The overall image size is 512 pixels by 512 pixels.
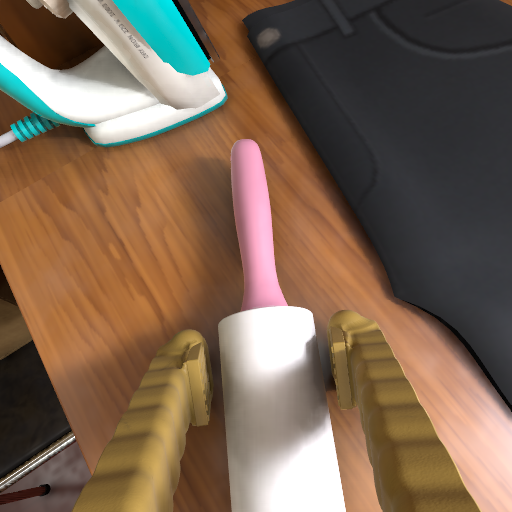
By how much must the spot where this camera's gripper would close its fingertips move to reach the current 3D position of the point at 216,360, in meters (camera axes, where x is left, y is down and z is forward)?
(0.031, 0.006, 0.020)

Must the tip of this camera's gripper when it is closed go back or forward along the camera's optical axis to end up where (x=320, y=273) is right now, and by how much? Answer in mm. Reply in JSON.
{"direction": "forward", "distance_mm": 35}

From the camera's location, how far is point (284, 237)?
27.4 centimetres

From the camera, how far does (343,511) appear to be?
0.181 metres

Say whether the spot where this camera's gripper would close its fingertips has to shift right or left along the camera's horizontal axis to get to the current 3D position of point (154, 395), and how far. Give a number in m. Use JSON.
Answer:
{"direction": "left", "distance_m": 0.047}

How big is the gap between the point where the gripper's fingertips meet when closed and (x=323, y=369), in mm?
35

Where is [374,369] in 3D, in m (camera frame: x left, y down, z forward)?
(-0.045, 0.043, 0.158)

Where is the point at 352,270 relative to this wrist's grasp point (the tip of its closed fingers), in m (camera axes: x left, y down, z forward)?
(-0.053, -0.047, 0.034)

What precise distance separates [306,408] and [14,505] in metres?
1.064

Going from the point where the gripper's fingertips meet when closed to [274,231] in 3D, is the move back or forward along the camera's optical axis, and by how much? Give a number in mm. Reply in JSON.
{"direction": "forward", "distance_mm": 50}

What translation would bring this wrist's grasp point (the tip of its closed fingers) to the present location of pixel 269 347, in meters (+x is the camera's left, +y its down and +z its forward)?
(0.001, -0.013, -0.031)

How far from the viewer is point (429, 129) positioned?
0.287 metres

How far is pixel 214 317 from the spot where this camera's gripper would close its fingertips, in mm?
48

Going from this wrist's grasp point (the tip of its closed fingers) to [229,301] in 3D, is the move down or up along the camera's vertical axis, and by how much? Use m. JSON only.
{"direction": "up", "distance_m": 0.028}

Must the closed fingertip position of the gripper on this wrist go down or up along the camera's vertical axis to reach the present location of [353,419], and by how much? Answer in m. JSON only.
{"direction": "down", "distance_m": 0.033}

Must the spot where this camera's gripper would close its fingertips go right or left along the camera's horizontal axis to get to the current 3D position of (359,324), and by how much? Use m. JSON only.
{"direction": "right", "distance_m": 0.045}

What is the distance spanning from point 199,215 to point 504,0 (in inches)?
12.10

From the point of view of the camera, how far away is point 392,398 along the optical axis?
13.4 cm

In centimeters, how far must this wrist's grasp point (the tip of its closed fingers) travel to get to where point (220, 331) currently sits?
3.3

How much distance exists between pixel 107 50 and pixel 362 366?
0.282m
